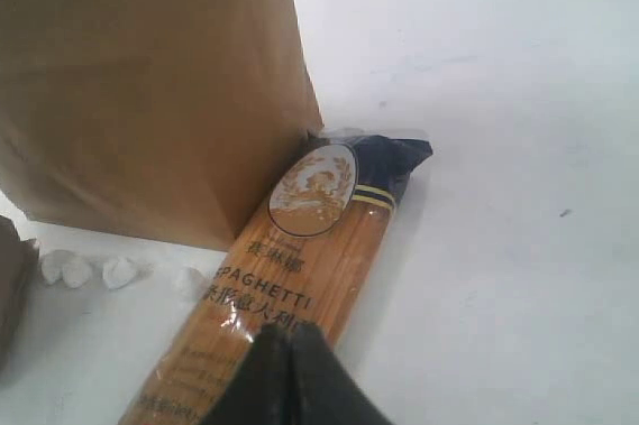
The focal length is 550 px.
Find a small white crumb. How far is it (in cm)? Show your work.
Position in the image: (120, 271)
Edges: (102, 273), (138, 273)
Apparent size = 138 - 102 = 36 px
Physical size ≈ 2.3 cm
Distance = focal length · physical size / apparent size = 550 · 2.3 / 36 = 35.1 cm
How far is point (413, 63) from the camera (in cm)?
46.2
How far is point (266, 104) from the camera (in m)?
0.333
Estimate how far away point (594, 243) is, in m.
0.284
